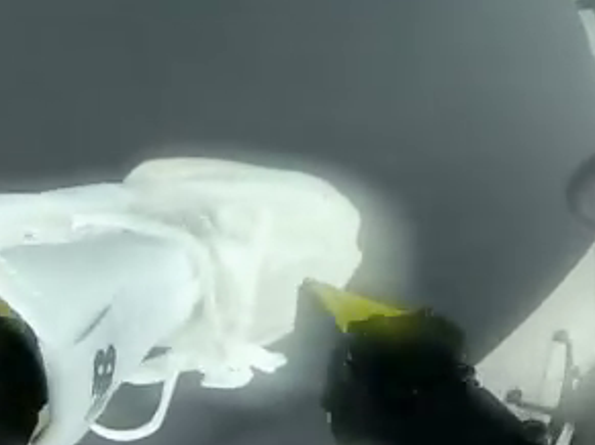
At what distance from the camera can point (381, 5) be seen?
294 mm

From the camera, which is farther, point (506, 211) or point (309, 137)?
point (506, 211)

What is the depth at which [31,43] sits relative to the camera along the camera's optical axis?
0.191 m

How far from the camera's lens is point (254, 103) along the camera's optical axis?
25.0cm

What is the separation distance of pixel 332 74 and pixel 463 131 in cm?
12.9

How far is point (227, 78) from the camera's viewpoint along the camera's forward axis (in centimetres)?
24.3

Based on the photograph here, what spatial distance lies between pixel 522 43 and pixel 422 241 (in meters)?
0.245

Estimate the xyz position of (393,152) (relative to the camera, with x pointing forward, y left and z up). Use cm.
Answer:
(29.7, -6.8, 4.6)

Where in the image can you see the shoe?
(105, 284)

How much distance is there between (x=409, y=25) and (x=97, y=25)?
232mm

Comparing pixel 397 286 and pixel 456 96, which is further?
pixel 456 96

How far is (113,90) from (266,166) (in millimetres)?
100

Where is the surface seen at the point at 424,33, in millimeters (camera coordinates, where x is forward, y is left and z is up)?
(313, -108, 142)

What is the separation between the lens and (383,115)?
11.52 inches

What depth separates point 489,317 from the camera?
353 mm

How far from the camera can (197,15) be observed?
233 mm

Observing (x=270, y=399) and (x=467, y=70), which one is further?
(x=467, y=70)

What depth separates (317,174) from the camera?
270 mm
